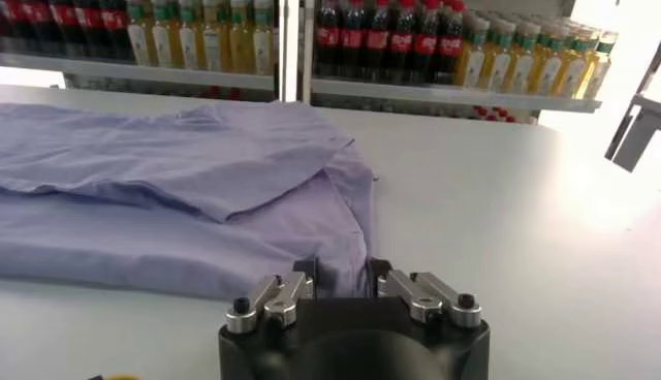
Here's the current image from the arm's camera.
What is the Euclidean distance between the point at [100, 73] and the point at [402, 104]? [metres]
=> About 0.992 metres
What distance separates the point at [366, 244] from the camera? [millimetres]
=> About 269 millimetres
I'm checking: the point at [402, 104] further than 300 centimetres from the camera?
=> No
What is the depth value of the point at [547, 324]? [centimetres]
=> About 22.2 centimetres
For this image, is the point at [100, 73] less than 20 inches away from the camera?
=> No
